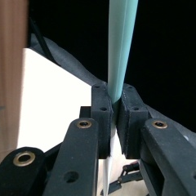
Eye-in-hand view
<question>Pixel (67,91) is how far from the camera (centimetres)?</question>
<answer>55.1 centimetres.</answer>
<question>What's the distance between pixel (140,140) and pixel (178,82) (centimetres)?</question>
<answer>111.4 centimetres.</answer>
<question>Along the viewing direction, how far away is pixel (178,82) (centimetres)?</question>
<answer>108.6 centimetres.</answer>
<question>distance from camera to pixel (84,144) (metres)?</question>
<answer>0.064 metres.</answer>
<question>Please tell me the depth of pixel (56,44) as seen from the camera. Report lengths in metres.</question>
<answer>1.580 metres.</answer>
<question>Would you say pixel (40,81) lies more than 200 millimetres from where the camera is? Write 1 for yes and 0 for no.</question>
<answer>1</answer>
